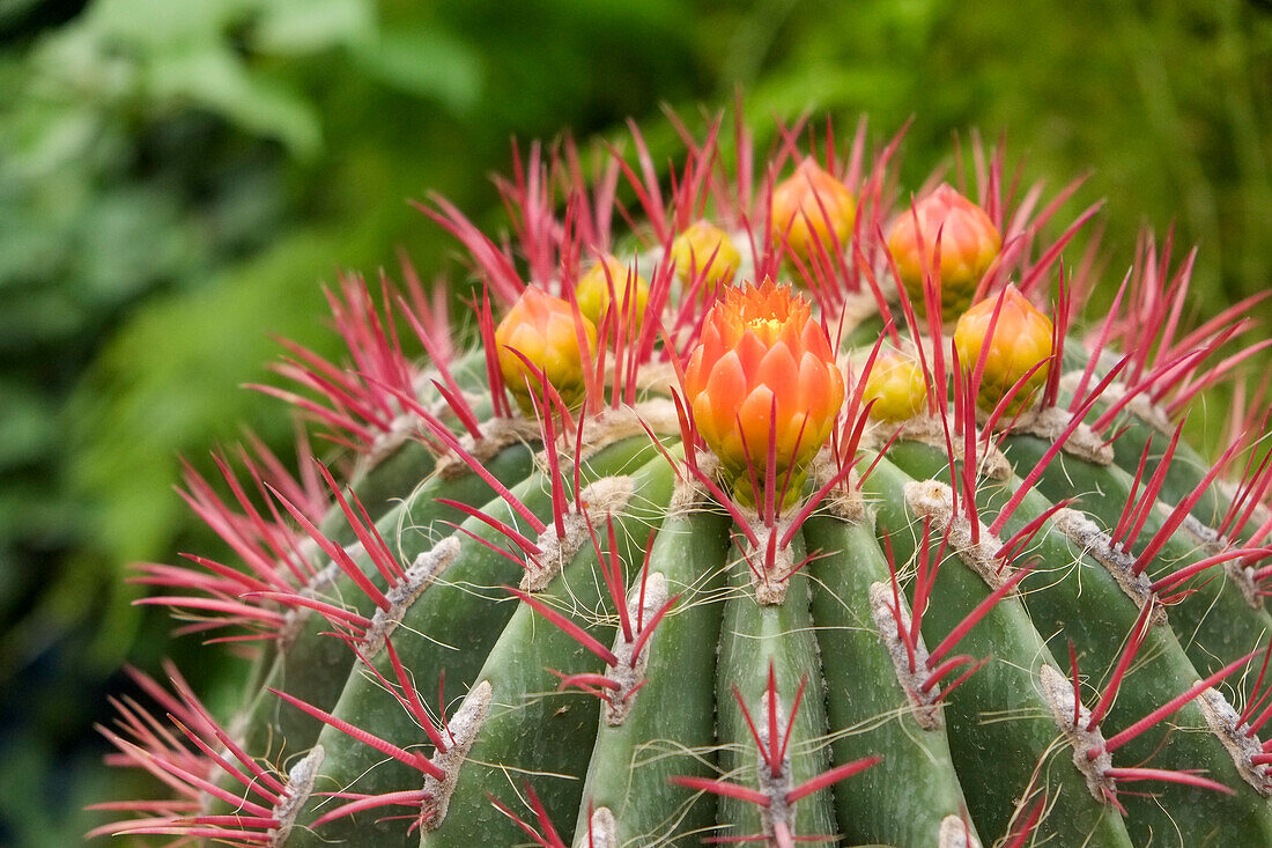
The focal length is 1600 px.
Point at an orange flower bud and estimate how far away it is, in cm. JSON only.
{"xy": [763, 380], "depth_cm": 30.2}
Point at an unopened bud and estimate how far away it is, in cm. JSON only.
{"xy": [955, 248], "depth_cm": 36.4}
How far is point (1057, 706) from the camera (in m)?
0.30
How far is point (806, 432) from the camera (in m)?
0.30
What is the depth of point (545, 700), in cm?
30.9
